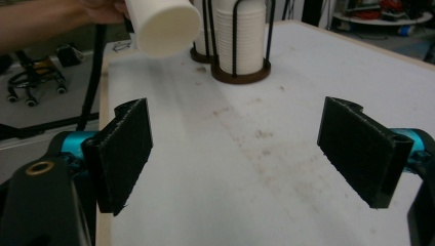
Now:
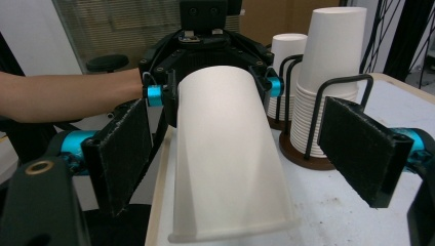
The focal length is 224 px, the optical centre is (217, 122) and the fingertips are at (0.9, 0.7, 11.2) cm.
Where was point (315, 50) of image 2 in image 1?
out of view
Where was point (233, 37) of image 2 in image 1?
out of view
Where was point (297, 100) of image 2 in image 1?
[218, 24]
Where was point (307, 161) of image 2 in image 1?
[234, 78]
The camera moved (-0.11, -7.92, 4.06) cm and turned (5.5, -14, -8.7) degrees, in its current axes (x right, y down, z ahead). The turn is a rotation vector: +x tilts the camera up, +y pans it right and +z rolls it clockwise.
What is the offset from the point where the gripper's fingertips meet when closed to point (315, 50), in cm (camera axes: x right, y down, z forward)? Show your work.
In image 1: out of view, so can't triangulate
Estimated depth ≈ 25.3 cm
Right of the camera = (x − centre x) × depth / focal length = (315 − 217) × 25.3 / 224 = 11.1 cm
Down from the camera = (y − centre y) × depth / focal length = (50 − 122) × 25.3 / 224 = -8.1 cm
Offset = (right, down, depth) − fingertips = (11.1, -8.1, 25.3) − (0.9, 0.7, 11.2) = (10.2, -8.8, 14.1) cm
Between the fingers? no
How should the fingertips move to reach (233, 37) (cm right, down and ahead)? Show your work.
In image 1: out of view, so can't triangulate
Estimated depth ≈ 22.1 cm
Right of the camera = (x − centre x) × depth / focal length = (233 − 217) × 22.1 / 224 = 1.6 cm
Down from the camera = (y − centre y) × depth / focal length = (37 − 122) × 22.1 / 224 = -8.4 cm
Offset = (right, down, depth) − fingertips = (1.6, -8.4, 22.1) − (0.9, 0.7, 11.2) = (0.7, -9.1, 10.9) cm
Between the fingers? no
